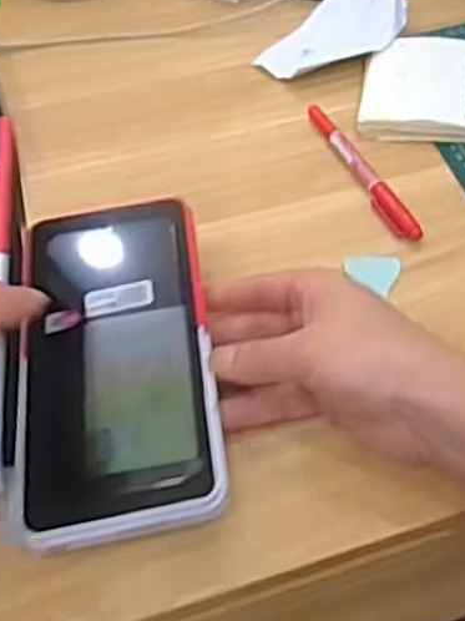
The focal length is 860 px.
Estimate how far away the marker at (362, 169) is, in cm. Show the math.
Opposite edges: (310, 105), (417, 244)
Physical size parallel to the image plane ≈ 11.7 cm
Size in pixels = √((417 - 310)² + (244 - 105)²) = 175 px
Depth = focal length · physical size / size in pixels = 860 · 11.7 / 175 = 57.5 cm
